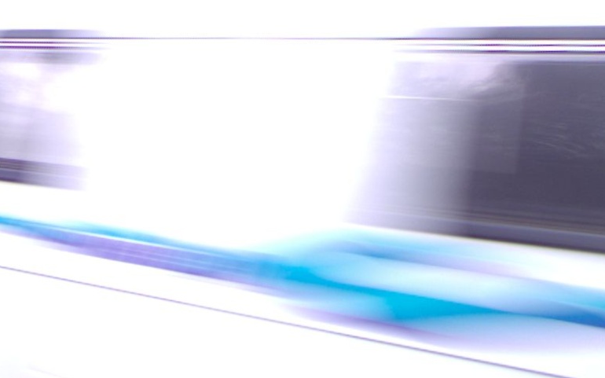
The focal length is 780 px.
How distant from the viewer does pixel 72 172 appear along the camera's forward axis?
232 centimetres

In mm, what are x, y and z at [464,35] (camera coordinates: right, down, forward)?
(392, -370, 2084)

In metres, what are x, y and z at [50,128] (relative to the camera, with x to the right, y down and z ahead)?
(-0.85, -0.20, 2.52)

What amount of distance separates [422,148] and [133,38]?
99cm

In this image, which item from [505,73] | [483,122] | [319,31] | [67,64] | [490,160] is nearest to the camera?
[505,73]

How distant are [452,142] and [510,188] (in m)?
0.32

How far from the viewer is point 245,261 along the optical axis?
2165 mm

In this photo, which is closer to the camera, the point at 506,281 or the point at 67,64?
the point at 506,281

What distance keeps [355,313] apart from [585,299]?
1.69 feet

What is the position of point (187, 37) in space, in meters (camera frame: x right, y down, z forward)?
(-0.36, -0.46, 2.40)

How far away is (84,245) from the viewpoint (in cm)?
233

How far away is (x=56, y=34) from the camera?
8.39 feet

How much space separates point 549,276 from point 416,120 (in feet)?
1.59

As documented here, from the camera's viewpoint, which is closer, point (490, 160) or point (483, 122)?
point (483, 122)

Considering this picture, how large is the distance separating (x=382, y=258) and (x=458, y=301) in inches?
8.0

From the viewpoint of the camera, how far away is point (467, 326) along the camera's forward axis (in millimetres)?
1952

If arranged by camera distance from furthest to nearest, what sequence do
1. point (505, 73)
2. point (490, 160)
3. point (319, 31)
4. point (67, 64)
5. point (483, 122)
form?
point (490, 160)
point (483, 122)
point (67, 64)
point (319, 31)
point (505, 73)

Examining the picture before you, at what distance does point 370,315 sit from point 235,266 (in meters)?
0.40

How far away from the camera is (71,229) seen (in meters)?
2.36

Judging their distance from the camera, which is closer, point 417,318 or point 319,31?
point 417,318

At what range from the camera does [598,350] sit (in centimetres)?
189

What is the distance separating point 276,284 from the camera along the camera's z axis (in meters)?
2.12

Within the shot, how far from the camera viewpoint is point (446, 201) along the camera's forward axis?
3874mm
